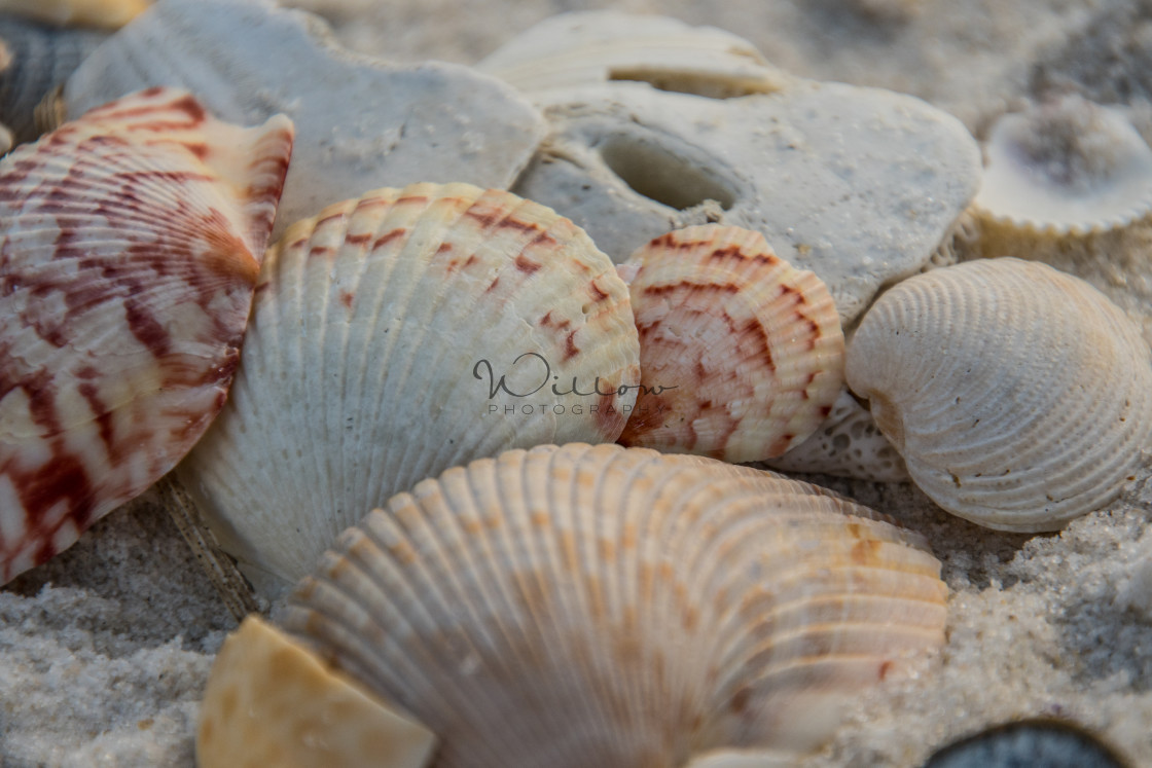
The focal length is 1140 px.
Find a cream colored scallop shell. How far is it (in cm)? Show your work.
Position in the image: (405, 364)
Edges: (191, 491), (596, 250)
Apparent size = √((596 - 191)² + (491 - 250)²) = 471 px
Real size ≈ 4.2 cm
Depth = focal length × real size / apparent size = 1140 × 4.2 / 471 = 10.2 cm
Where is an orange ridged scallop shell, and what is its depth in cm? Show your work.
Position in the image: (728, 346)
Edges: (689, 227), (767, 458)
Apparent size = √((767 - 689)² + (458 - 227)²) = 244 px
Real size ≈ 2.3 cm
Depth = focal length × real size / apparent size = 1140 × 2.3 / 244 = 10.7 cm
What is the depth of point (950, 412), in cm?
10.4
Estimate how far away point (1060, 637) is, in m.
0.094
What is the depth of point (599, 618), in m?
0.084
